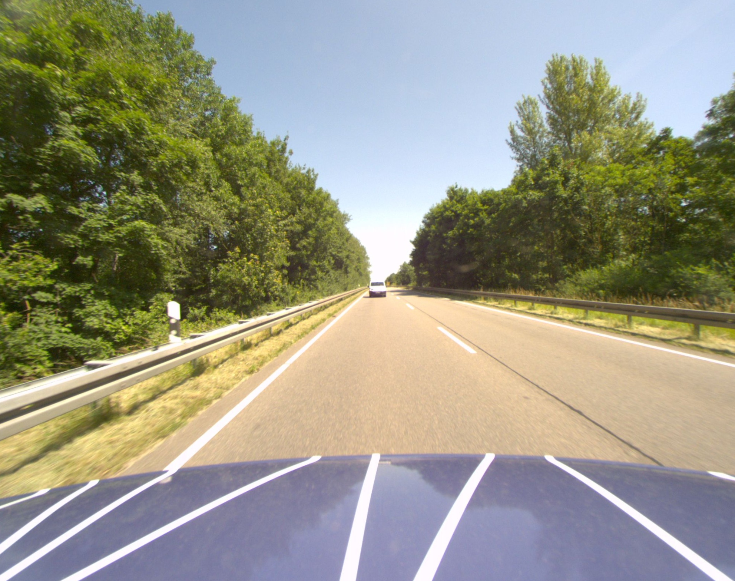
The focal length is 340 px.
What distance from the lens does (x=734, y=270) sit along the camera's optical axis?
11.6m

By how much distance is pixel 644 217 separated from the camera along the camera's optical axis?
23614 mm

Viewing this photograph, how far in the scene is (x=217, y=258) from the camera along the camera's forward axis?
22.4m

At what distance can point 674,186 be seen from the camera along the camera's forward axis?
1932 cm

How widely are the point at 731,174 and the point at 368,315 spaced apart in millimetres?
16407

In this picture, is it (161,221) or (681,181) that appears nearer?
(161,221)

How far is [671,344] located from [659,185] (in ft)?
57.3

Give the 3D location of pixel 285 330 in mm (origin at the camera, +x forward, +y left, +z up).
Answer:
(11258, 2706, -1303)

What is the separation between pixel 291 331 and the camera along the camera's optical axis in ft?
37.0

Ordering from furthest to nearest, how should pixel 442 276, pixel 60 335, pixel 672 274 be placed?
pixel 442 276 > pixel 672 274 > pixel 60 335

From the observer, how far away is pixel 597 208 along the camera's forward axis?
21836mm

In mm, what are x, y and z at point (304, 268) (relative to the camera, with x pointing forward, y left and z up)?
(30813, 5687, 1953)

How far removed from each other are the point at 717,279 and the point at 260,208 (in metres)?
19.7

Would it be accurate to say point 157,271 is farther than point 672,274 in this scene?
No

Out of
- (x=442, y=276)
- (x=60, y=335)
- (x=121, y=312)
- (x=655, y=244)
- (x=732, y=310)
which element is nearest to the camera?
(x=60, y=335)

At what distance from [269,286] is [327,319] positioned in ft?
18.1

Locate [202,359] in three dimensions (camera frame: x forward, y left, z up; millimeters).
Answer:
(5280, 2527, -1064)

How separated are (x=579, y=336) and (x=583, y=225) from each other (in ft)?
61.5

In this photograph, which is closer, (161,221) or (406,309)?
(161,221)

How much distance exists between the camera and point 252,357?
299 inches

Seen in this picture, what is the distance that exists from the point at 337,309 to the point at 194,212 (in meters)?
8.87

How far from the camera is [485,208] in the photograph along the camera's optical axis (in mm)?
29911

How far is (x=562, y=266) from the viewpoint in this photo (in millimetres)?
22289
